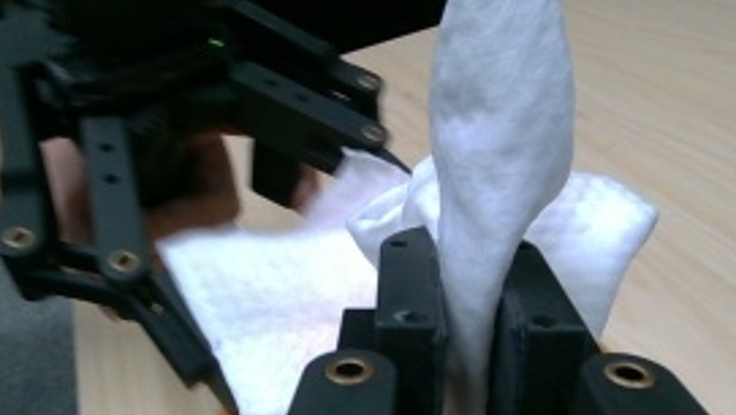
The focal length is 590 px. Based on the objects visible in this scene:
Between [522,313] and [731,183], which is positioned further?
[731,183]

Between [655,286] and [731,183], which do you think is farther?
[731,183]

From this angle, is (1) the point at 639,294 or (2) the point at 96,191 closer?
(2) the point at 96,191

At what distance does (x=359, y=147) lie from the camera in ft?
0.552

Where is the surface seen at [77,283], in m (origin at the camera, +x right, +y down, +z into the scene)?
(-0.065, 0.017, 0.134)

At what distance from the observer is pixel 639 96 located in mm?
418

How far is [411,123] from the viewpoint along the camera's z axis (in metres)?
0.435

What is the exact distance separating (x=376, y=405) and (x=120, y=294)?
0.092 m

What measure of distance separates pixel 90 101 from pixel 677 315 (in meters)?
0.244

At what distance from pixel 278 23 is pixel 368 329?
13.3 centimetres

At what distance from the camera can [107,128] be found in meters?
0.156

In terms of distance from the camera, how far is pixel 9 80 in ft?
0.506

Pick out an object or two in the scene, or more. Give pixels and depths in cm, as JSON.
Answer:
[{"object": "white wipe", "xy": [492, 139], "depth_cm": 7.7}]

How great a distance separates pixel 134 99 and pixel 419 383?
0.428 ft

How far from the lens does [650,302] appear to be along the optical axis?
10.43 inches

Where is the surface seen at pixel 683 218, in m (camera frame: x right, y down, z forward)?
(0.169, 0.006, 0.308)

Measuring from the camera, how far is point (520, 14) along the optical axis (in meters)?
0.071

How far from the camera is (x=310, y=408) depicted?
6.1 centimetres
